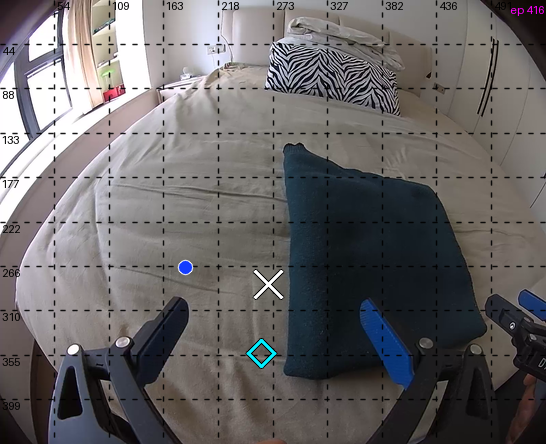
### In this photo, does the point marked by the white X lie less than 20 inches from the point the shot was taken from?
yes

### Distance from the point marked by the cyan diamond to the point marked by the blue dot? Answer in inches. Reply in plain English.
approx 4.9 inches

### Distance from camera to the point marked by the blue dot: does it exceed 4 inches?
yes

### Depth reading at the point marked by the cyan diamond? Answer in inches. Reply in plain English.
Looks like 6.7 inches.

